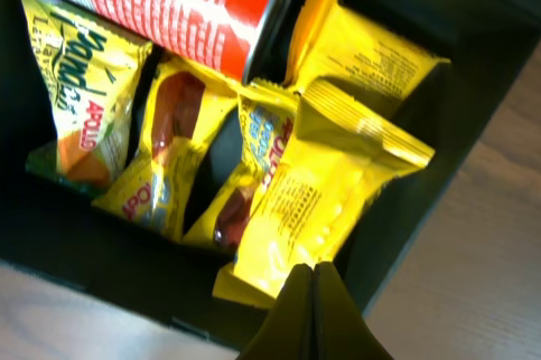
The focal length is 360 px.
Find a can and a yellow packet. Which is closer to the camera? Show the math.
Can: at (205, 3), depth ≈ 12.9 cm
Yellow packet: at (345, 50), depth ≈ 17.3 cm
Compare the depths: 12.9 < 17.3
Closer: can
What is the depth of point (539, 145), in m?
0.21
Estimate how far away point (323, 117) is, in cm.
16.7
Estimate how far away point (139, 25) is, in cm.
14.0
